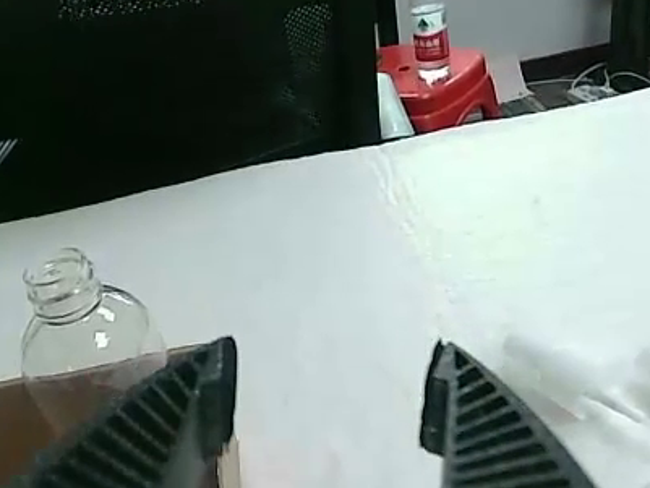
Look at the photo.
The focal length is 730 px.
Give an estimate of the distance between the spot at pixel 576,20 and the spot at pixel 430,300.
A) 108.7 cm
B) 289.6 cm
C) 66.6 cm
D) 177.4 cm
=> D)
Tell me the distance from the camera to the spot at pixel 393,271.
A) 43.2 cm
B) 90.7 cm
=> A)
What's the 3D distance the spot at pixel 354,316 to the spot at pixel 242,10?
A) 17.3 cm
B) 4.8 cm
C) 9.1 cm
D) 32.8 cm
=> D)
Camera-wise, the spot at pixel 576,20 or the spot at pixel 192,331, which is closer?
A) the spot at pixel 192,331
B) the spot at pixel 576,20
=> A)
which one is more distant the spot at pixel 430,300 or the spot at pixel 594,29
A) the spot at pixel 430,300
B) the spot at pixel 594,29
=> B)
